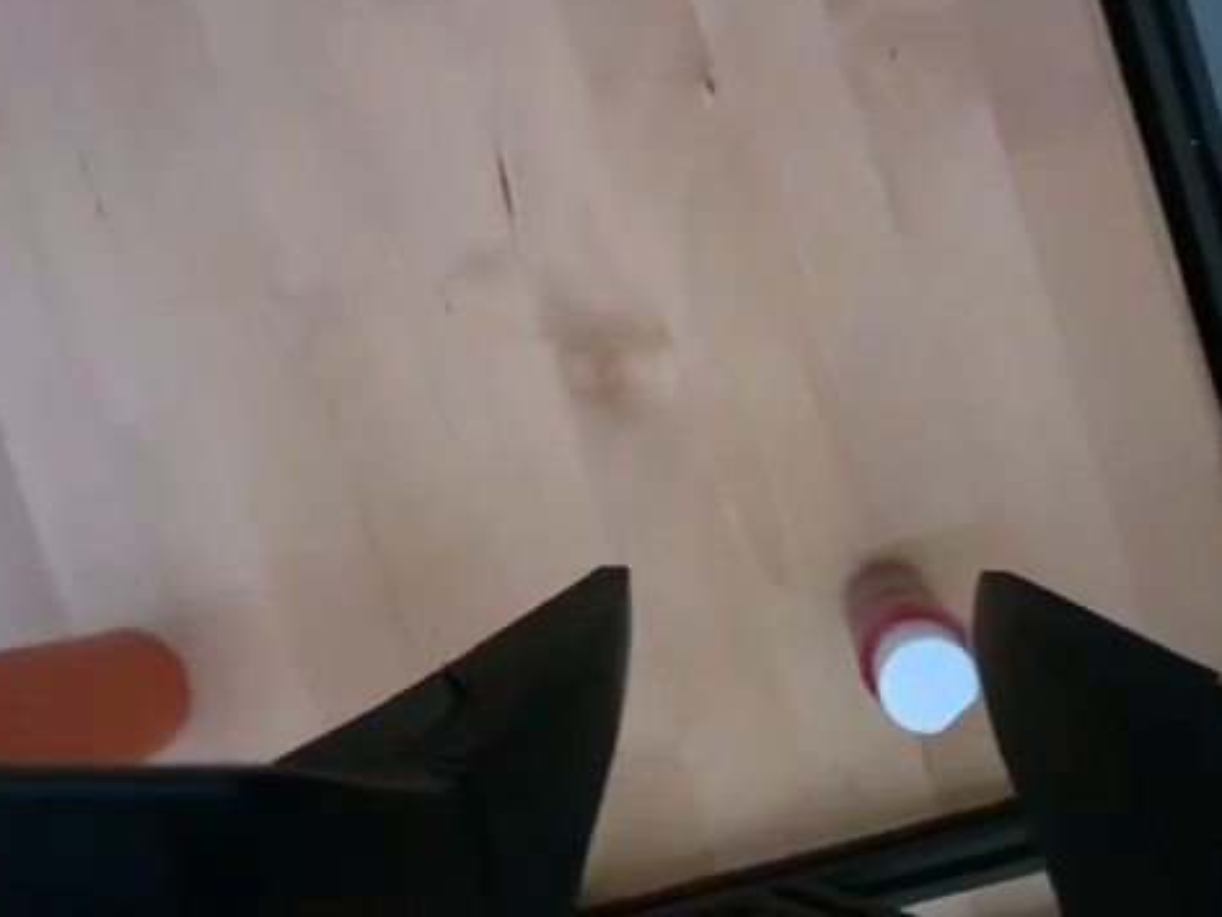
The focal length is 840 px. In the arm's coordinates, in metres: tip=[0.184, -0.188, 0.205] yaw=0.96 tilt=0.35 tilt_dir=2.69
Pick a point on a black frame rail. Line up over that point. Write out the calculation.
Black frame rail: pixel (1194, 294)
Where the gripper would land: (783, 505)
Error right in the image ≈ 0.156 m
Error up in the image ≈ 0.079 m
Image right, in the arm's axes = (cos(yaw), sin(yaw)) = (cos(0.96), sin(0.96)) = (0.574, 0.819)
Image up, in the arm's axes = (-sin(yaw), cos(yaw)) = (-0.819, 0.574)
Move = error right × image right + error up × image up = 0.156 × (0.574, 0.819) + 0.079 × (-0.819, 0.574) = (0.025, 0.173) m
Target = tip + move = (0.184, -0.188) + (0.025, 0.173) = (0.209, -0.015) m
Length of the move = √(0.025² + 0.173²) = 0.175 m
Lined up before the move (within 0.02 m)? 0.175 ≥ 0.02, so no
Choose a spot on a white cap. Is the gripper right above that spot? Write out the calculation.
White cap: pixel (925, 669)
Where the gripper would land: (783, 505)
Error right in the image ≈ 0.037 m
Error up in the image ≈ -0.039 m
Image right, in the arm's axes = (cos(yaw), sin(yaw)) = (cos(0.96), sin(0.96)) = (0.574, 0.819)
Image up, in the arm's axes = (-sin(yaw), cos(yaw)) = (-0.819, 0.574)
Move = error right × image right + error up × image up = 0.037 × (0.574, 0.819) + (-0.039) × (-0.819, 0.574) = (0.053, 0.008) m
Target = tip + move = (0.184, -0.188) + (0.053, 0.008) = (0.237, -0.180) m
Length of the move = √(0.053² + 0.008²) = 0.054 m
Lined up (within 0.02 m)? 0.054 ≥ 0.02, so no
